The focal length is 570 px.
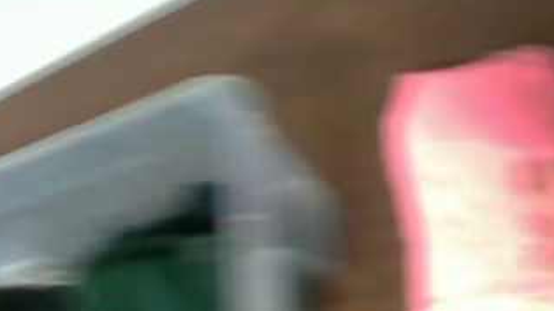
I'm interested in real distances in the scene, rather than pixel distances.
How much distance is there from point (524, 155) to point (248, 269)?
0.561 feet

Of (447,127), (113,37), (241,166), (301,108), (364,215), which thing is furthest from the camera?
(113,37)

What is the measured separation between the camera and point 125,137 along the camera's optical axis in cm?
35.8

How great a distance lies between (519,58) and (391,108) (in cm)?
9.6

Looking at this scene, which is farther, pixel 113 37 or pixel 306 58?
pixel 113 37

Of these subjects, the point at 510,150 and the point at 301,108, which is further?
the point at 301,108

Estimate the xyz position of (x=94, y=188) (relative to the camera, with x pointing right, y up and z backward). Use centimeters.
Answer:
(-12.5, -2.3, -41.2)

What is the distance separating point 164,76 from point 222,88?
0.784ft

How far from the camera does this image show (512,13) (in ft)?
1.253

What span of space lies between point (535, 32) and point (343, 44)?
0.146 meters

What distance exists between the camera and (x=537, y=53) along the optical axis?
0.357 meters

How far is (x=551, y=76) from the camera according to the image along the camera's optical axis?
0.334 meters

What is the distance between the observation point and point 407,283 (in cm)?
35.9

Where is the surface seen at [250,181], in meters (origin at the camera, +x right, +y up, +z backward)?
(-0.012, -0.013, -0.285)

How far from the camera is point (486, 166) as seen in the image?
1.065 feet

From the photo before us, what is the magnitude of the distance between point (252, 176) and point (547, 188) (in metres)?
0.162

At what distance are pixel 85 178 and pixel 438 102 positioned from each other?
0.239m

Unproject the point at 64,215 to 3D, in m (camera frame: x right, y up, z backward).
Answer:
(-0.156, -0.045, -0.444)

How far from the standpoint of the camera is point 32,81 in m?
0.641

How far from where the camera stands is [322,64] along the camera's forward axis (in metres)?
0.453

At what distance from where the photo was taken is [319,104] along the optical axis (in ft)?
1.448

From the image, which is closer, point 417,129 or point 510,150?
point 510,150

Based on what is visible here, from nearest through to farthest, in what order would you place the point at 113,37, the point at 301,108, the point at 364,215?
the point at 364,215 → the point at 301,108 → the point at 113,37
